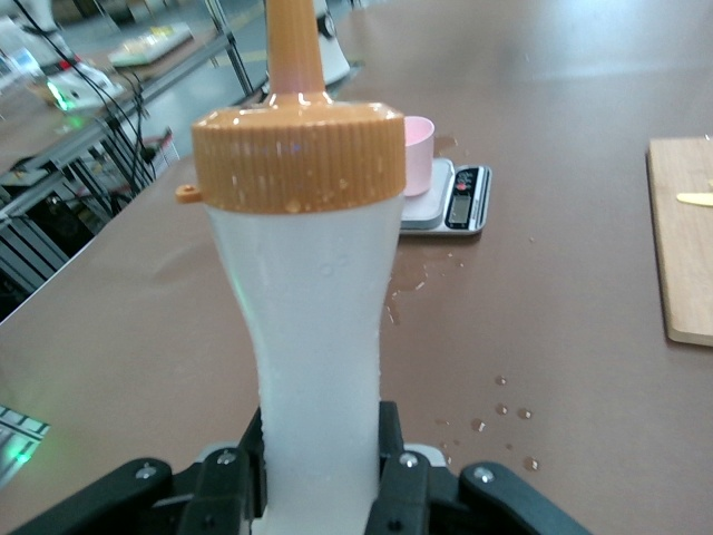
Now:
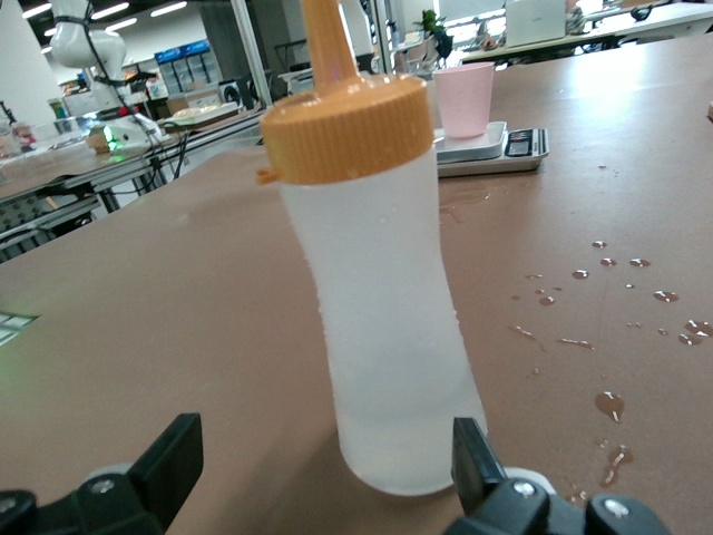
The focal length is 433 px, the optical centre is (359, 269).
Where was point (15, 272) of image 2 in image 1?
[12, 347]
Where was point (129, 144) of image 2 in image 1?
[81, 102]
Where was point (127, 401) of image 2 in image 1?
out of view
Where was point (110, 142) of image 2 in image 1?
[60, 100]
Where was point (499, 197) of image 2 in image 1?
[435, 284]
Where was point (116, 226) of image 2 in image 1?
[92, 277]
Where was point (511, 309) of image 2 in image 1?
hidden
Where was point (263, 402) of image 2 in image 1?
out of view
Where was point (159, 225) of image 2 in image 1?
[133, 284]
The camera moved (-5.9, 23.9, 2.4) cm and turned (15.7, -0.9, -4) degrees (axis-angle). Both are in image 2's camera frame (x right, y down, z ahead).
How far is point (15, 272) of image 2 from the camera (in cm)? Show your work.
Match in image 1: (12, 347)
Lens distortion: small
Without the rotation = (12, 347) rotated by (-15.7, 0.9, 4) degrees = (-15, 450)
Parallax in y = 450 − 272 = 178 px
Pixels from centre = 450 − 269 = 181 px
Depth = (focal length × move down − pixels from centre × move ahead) / parallax = (433 × 23.9 − 181 × 2.4) / 178 = (10348.7 − 434.4) / 178 = 9914.3 / 178 = 55.7 cm
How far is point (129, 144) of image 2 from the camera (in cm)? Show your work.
Match in image 1: (81, 102)
Lens distortion: small
Without the rotation = (81, 102) rotated by (-15.7, 0.9, 4) degrees = (116, 212)
Parallax in y = 212 − 144 = 68 px
Pixels from centre = 212 − 269 = -57 px
Depth = (focal length × move down − pixels from centre × move ahead) / parallax = (433 × 23.9 − (-57) × 2.4) / 68 = (10348.7 − (-136.8)) / 68 = 10485.5 / 68 = 154.2 cm
